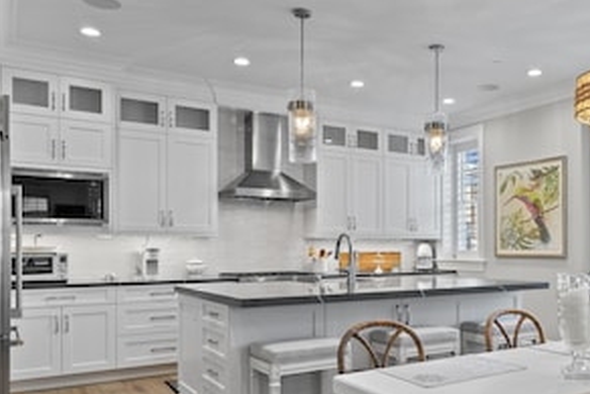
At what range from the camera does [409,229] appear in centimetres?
726

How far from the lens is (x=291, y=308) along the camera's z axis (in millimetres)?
3661

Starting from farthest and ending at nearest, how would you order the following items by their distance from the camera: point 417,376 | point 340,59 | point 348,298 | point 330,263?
1. point 330,263
2. point 340,59
3. point 348,298
4. point 417,376

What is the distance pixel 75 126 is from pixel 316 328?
10.3ft

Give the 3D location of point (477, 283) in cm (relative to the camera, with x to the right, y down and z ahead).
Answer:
(126, 60, 407)

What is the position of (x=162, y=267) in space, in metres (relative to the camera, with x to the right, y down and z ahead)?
(-1.21, 0.70, 6.31)

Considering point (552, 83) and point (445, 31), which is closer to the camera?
point (445, 31)

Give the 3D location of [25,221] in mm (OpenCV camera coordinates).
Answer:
(-2102, 228, 5592)

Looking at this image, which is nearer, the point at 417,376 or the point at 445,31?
the point at 417,376

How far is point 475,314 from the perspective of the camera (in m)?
4.15

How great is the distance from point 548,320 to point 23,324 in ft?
15.1

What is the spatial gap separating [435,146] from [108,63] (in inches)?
118

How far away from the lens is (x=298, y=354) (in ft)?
10.8

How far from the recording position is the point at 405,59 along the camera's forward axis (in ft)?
17.4

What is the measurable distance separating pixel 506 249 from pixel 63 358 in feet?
14.0

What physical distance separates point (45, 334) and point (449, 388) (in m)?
4.27

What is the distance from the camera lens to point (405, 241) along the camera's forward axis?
7.57m

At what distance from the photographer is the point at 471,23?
14.3 feet

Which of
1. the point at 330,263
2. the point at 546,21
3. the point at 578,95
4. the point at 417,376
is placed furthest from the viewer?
the point at 330,263

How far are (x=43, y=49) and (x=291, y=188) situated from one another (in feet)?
7.91

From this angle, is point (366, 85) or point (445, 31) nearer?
point (445, 31)

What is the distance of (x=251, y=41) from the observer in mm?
5089

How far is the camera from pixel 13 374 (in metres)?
5.14
